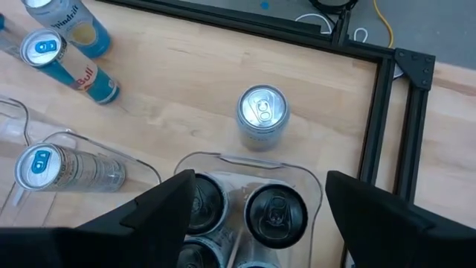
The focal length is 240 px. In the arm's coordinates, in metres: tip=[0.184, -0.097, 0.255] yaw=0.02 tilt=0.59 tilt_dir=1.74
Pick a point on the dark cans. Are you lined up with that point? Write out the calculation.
Dark cans: at (275, 208)
Going straight down, the gripper lands at: (263, 182)
Error right in the picture ~ 0.011 m
Error up in the picture ~ -0.022 m
Picture right, in the arm's axes = (cos(yaw), sin(yaw)) = (cos(0.02), sin(0.02)) = (1.000, 0.020)
Picture up, in the arm's axes = (-sin(yaw), cos(yaw)) = (-0.020, 1.000)
Move = error right * picture right + error up * picture up = 0.011 * (1.000, 0.020) + (-0.022) * (-0.020, 1.000) = (0.011, -0.022) m
Goal = tip + move = (0.184, -0.097) + (0.011, -0.022) = (0.195, -0.119) m
Distance to move = sqrt(0.011**2 + (-0.022)**2) = 0.025 m
Lined up (within 0.02 m)? 0.025 >= 0.02, so no
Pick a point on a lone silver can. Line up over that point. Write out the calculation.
Lone silver can: at (262, 115)
Going straight down, the gripper lands at: (263, 182)
Error right in the picture ~ 0.001 m
Error up in the picture ~ 0.076 m
Picture right, in the arm's axes = (cos(yaw), sin(yaw)) = (cos(0.02), sin(0.02)) = (1.000, 0.020)
Picture up, in the arm's axes = (-sin(yaw), cos(yaw)) = (-0.020, 1.000)
Move = error right * picture right + error up * picture up = 0.001 * (1.000, 0.020) + 0.076 * (-0.020, 1.000) = (-0.001, 0.076) m
Goal = tip + move = (0.184, -0.097) + (-0.001, 0.076) = (0.183, -0.021) m
Distance to move = sqrt((-0.001)**2 + 0.076**2) = 0.076 m
Already lined up (within 0.02 m)? 0.076 >= 0.02, so no
